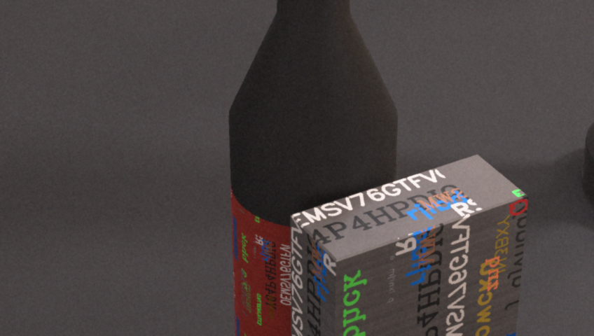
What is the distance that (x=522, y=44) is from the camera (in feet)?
3.880

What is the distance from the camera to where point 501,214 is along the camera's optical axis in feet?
2.368

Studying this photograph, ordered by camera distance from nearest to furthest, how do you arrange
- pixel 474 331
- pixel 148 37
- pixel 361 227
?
pixel 361 227
pixel 474 331
pixel 148 37

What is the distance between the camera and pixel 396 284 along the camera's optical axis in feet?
2.329

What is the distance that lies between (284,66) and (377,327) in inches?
4.70

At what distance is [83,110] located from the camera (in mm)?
1110

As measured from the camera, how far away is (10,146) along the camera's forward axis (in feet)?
3.518

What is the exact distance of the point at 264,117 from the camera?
2.364 ft

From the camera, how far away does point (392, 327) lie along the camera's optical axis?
0.722 metres

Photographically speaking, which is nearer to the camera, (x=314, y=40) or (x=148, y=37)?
(x=314, y=40)

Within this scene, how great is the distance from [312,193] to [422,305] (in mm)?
68

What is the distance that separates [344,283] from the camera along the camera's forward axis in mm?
693

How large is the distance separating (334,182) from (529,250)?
0.925ft

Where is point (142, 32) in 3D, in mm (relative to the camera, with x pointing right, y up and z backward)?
(-111, 98, -1200)

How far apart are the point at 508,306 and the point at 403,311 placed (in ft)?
0.199

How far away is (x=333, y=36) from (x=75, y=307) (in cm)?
29.6

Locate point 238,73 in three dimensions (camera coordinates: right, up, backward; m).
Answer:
(-0.040, 0.066, -1.150)

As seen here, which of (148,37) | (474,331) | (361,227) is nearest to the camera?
(361,227)

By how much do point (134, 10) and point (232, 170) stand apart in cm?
49.8

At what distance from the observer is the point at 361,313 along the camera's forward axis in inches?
27.86

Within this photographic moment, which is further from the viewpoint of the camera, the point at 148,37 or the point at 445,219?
the point at 148,37

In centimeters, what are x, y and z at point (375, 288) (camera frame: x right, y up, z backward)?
(3.3, -5.1, -70.4)
